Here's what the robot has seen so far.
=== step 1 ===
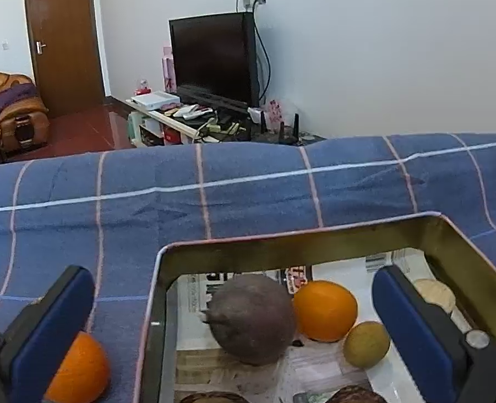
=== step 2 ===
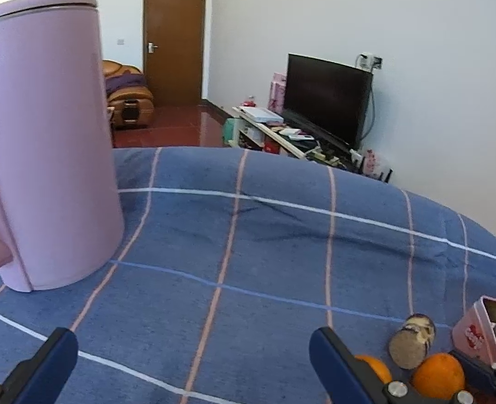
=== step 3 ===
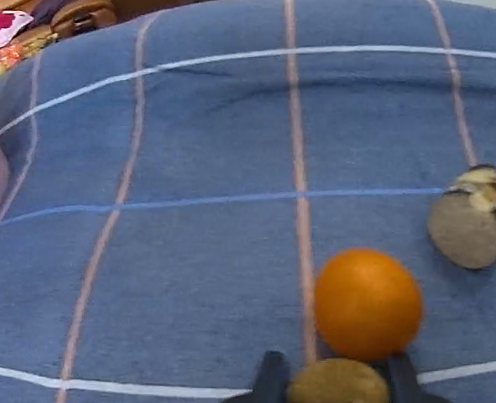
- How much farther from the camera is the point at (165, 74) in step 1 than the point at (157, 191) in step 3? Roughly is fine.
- 200 centimetres.
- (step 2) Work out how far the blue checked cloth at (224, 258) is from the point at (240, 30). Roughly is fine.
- ~326 centimetres.
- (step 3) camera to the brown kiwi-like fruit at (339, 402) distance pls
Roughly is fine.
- ~9 centimetres.
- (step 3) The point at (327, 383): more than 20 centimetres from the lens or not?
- No.
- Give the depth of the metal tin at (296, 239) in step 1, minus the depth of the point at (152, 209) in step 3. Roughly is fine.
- 3 centimetres.
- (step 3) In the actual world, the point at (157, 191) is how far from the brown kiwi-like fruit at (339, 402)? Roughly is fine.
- ~14 centimetres.
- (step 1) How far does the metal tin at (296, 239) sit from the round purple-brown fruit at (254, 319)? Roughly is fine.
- ~7 centimetres.
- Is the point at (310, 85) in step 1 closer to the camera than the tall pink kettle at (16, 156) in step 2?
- No.
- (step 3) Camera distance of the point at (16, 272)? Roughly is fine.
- ~17 centimetres.
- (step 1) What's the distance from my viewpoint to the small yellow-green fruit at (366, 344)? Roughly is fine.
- ~16 centimetres.
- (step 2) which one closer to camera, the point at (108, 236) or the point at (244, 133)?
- The point at (108, 236).
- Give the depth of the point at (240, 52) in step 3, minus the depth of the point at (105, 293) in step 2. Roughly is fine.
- 4 centimetres.
